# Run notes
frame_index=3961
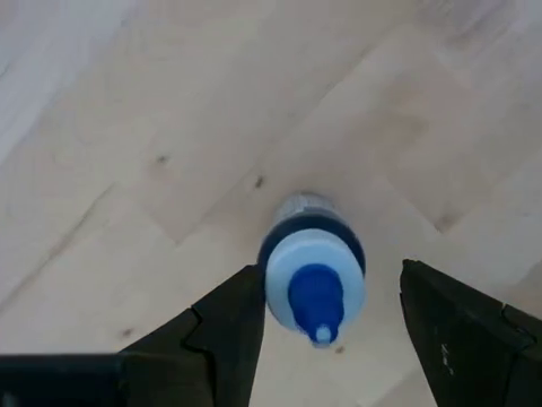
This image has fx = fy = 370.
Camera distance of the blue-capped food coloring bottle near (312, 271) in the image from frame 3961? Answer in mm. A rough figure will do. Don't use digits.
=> one hundred two millimetres
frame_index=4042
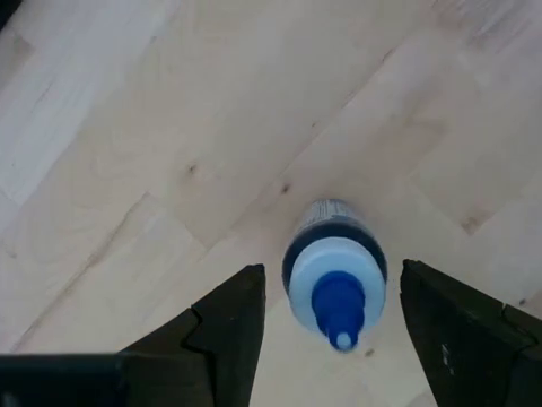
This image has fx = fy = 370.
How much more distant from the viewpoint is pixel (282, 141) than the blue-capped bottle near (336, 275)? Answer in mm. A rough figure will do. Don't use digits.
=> ninety-two millimetres
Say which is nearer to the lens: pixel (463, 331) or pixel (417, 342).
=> pixel (463, 331)
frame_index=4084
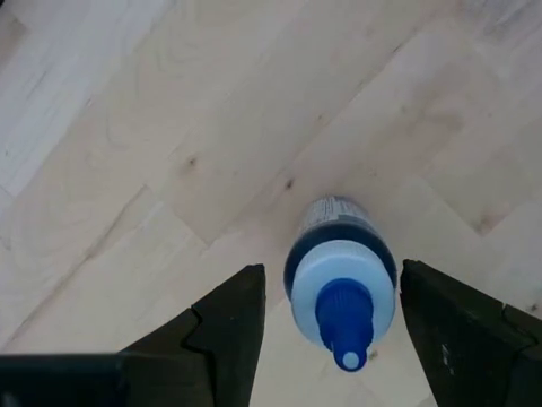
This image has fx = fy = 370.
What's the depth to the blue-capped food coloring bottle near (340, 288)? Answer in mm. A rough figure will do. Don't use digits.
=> eighty-seven millimetres
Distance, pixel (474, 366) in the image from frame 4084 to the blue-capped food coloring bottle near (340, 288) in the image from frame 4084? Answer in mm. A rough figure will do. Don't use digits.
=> thirty-two millimetres
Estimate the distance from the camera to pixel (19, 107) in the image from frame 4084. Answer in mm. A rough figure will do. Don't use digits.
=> two hundred one millimetres
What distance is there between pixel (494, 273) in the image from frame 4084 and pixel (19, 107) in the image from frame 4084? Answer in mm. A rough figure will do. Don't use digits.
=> two hundred sixty-one millimetres
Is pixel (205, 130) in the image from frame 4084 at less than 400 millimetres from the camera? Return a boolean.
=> true
